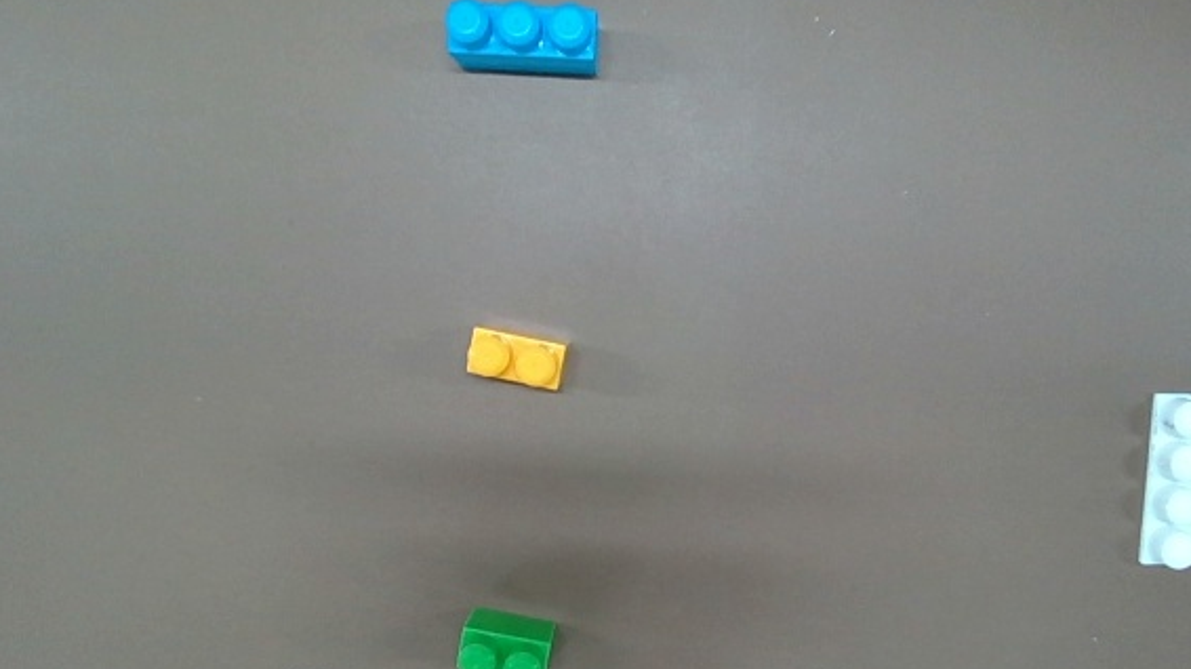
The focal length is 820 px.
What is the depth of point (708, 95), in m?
0.555
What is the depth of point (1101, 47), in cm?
54.8
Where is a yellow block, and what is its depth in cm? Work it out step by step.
Location: (527, 360)
Opposite edges: (468, 349), (563, 368)
Size in pixels = sqrt((563 - 468)^2 + (368 - 349)^2) = 97 px
Real size: about 6.3 cm
Depth = focal length * real size / size in pixels = 820 * 6.3 / 97 = 53.3 cm
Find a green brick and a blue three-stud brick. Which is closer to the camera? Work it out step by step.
Green brick: at (503, 644), depth: about 56.8 cm
Blue three-stud brick: at (518, 34), depth: about 51.1 cm
Compare the depths: 51.1 < 56.8
Closer: blue three-stud brick
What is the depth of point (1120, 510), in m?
0.591
